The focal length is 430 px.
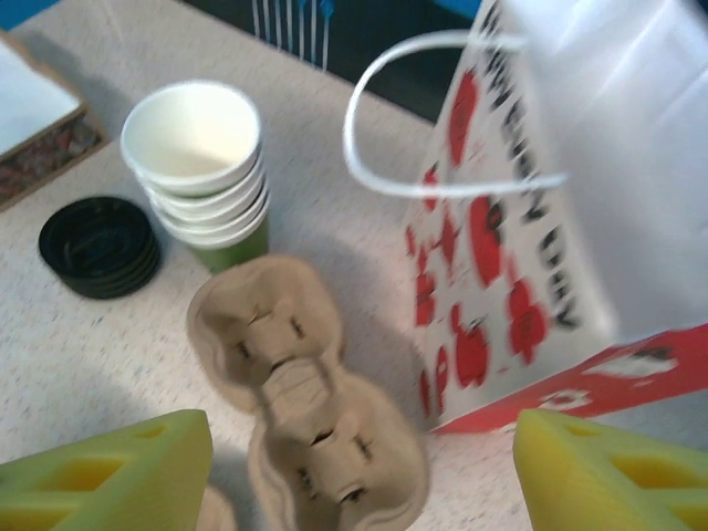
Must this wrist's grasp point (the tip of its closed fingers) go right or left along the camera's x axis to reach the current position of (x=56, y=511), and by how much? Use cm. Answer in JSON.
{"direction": "left", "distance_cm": 4.2}

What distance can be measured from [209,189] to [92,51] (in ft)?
1.461

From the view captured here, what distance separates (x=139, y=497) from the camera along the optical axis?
0.066 meters

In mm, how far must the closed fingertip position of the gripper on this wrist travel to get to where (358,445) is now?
232

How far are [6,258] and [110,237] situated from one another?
0.396 ft

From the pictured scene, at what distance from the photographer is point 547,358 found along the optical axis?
18.2cm

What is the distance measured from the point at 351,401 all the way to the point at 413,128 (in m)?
0.364

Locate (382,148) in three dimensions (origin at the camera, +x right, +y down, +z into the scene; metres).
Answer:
(0.032, -0.145, 0.519)

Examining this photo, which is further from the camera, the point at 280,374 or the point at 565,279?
the point at 280,374

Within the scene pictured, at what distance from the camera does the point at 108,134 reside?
0.484 m

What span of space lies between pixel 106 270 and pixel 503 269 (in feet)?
1.038

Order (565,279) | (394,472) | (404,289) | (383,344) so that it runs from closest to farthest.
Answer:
1. (565,279)
2. (394,472)
3. (383,344)
4. (404,289)

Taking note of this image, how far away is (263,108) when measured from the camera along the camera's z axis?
0.533 m

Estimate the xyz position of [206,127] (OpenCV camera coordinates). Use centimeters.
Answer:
(-10.8, -10.3, 31.2)

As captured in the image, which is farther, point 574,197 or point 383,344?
point 383,344

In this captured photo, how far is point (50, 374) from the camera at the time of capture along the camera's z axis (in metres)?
0.372

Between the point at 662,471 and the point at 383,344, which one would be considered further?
the point at 383,344

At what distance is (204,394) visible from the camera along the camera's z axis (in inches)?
14.76

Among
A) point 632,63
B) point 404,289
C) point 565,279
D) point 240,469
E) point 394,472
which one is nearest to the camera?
point 565,279

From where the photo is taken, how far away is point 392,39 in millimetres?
487

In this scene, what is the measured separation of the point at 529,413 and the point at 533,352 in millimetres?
115

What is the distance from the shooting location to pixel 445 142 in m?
0.313

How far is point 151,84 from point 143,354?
35.0cm

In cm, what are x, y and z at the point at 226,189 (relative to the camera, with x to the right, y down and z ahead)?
(-8.4, -5.2, 28.1)

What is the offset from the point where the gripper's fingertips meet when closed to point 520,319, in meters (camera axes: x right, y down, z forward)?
(0.077, -0.011, 0.112)

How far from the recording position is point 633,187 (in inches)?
9.22

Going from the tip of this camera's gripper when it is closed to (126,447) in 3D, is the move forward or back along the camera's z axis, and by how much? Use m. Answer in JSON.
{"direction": "back", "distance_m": 0.020}
